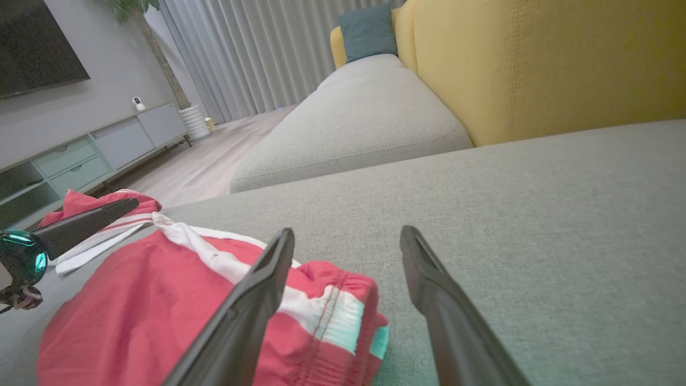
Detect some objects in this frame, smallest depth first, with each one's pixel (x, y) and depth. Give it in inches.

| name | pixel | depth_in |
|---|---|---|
| red and white garment | [131, 323] | 7.1 |
| red and white garment | [75, 203] | 15.2 |
| grey TV cabinet | [125, 127] | 86.6 |
| dark teal cushion | [366, 31] | 89.6 |
| white plant pot | [193, 118] | 119.9 |
| grey curtain | [244, 58] | 131.8 |

